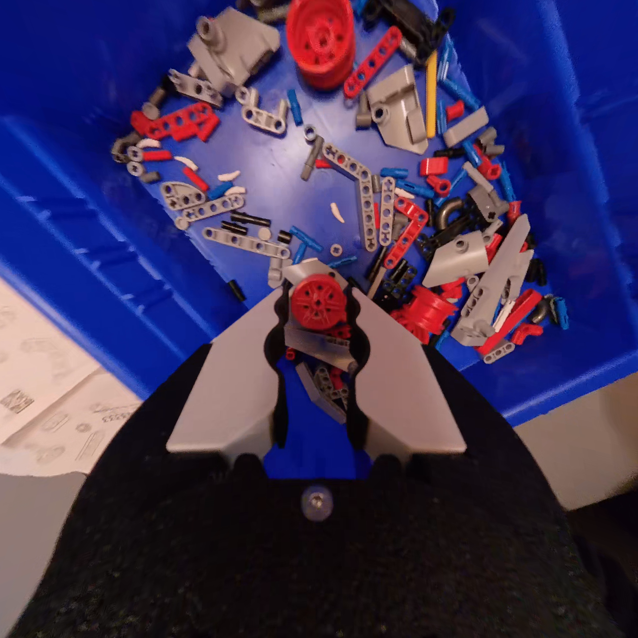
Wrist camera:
The small red wheel hub @ 316,310 appears at a camera distance of 14 cm.
Of pixel 620,606 and the blue bin @ 86,241, the camera is closer to the blue bin @ 86,241.
Between the large red wheel @ 321,41 and pixel 245,171, the one more in the foreground is the large red wheel @ 321,41.
From the lens, pixel 382,139 is about 15 cm away.
Of pixel 447,340 and pixel 612,33, the more distant from the viewpoint is pixel 447,340.
The blue bin @ 86,241 and the small red wheel hub @ 316,310 are 10 cm apart.
Of pixel 448,407 and pixel 363,203, the more remote from the camera is pixel 363,203.
The large red wheel @ 321,41 and pixel 363,203 are 8 cm apart.
